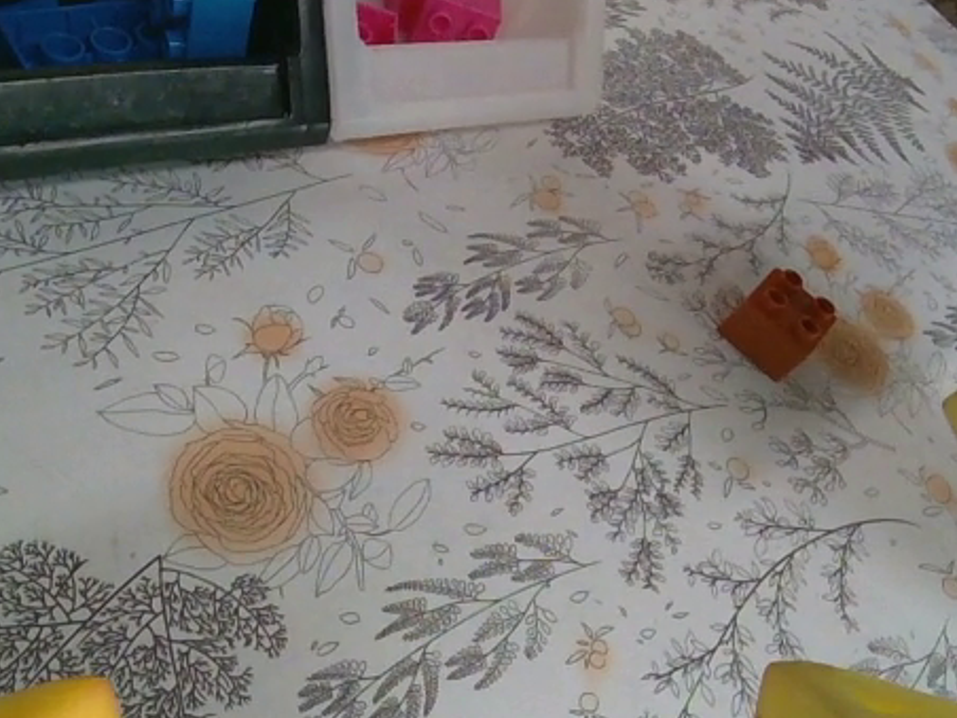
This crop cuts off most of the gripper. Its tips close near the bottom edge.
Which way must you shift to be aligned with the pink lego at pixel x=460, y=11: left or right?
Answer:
Right.
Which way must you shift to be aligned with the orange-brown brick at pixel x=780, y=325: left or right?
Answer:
Right.
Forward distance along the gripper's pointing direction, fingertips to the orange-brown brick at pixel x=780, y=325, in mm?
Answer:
~227 millimeters.
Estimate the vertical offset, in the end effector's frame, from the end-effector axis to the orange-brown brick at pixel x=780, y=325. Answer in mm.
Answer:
36 millimeters down.
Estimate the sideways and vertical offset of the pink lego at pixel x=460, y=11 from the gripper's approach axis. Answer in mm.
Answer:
12 millimeters right and 72 millimeters up.
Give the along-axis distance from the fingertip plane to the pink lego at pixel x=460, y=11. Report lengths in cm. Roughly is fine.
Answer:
~30 centimeters.
